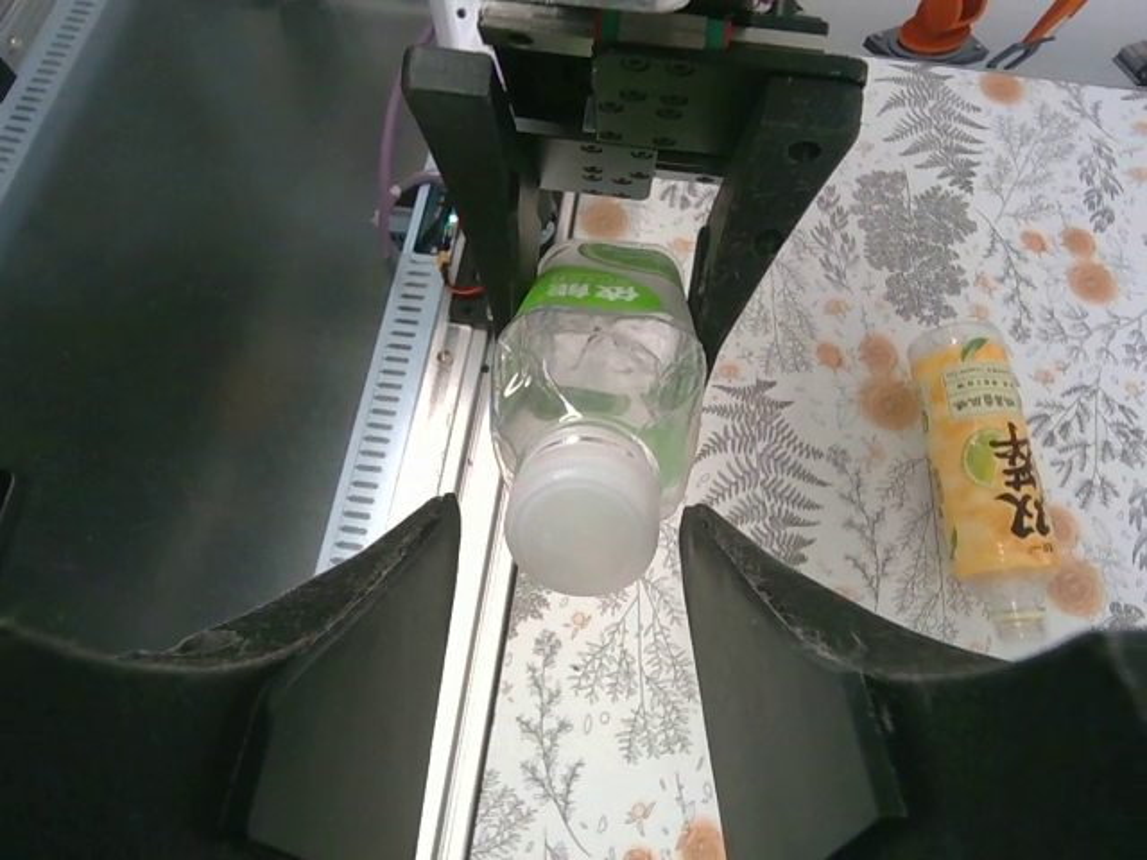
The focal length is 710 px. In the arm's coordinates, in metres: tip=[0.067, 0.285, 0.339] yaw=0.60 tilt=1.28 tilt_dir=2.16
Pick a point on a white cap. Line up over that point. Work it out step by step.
White cap: pixel (583, 511)
Spot straight below the gripper: (568, 517)
Gap right in the image ≈ 0.003 m
Gap up in the image ≈ -0.001 m
Image right, in the arm's axes = (cos(yaw), sin(yaw)) = (cos(0.60), sin(0.60)) = (0.825, 0.565)
Image up, in the arm's axes = (-sin(yaw), cos(yaw)) = (-0.565, 0.825)
Move = gap right * image right + gap up * image up = 0.003 * (0.825, 0.565) + (-0.001) * (-0.565, 0.825) = (0.003, 0.001) m
New position = tip + move = (0.067, 0.285) + (0.003, 0.001) = (0.070, 0.286) m
Length of the move = sqrt(0.003^2 + 0.001^2) = 0.003 m
Lined up already (within 0.02 m)? 0.003 < 0.02, so yes
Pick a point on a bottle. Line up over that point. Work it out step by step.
Bottle: pixel (599, 359)
Spot straight below the gripper: (568, 517)
Gap right in the image ≈ 0.008 m
Gap up in the image ≈ 0.043 m
Image right, in the arm's axes = (cos(yaw), sin(yaw)) = (cos(0.60), sin(0.60)) = (0.825, 0.565)
Image up, in the arm's axes = (-sin(yaw), cos(yaw)) = (-0.565, 0.825)
Move = gap right * image right + gap up * image up = 0.008 * (0.825, 0.565) + 0.043 * (-0.565, 0.825) = (-0.018, 0.040) m
New position = tip + move = (0.067, 0.285) + (-0.018, 0.040) = (0.049, 0.325) m
Length of the move = sqrt((-0.018)^2 + 0.040^2) = 0.044 m
Lined up already (within 0.02 m)? 0.044 >= 0.02, so no
